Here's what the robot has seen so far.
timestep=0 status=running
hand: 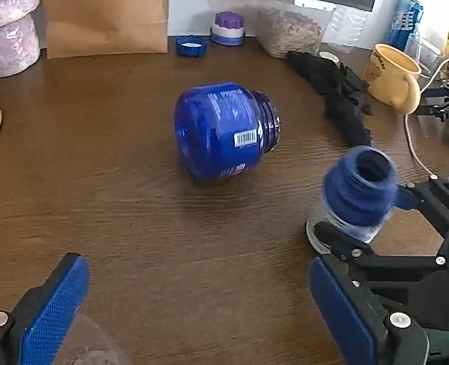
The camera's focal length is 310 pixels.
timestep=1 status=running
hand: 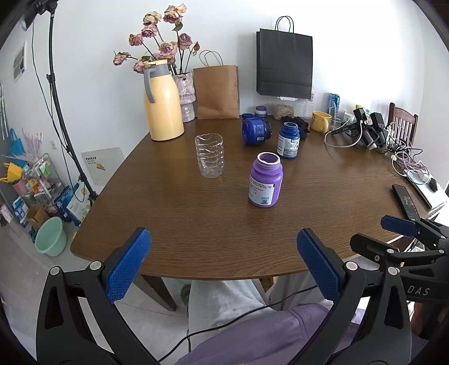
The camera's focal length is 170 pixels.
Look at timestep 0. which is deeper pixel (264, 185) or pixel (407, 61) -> pixel (407, 61)
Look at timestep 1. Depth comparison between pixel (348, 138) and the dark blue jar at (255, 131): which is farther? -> pixel (348, 138)
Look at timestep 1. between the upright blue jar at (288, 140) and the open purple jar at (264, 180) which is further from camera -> upright blue jar
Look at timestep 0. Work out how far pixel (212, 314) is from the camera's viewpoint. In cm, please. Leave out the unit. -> 21.1
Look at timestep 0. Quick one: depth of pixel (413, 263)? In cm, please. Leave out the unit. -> 15.6
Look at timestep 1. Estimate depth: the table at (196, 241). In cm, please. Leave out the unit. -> 26.8
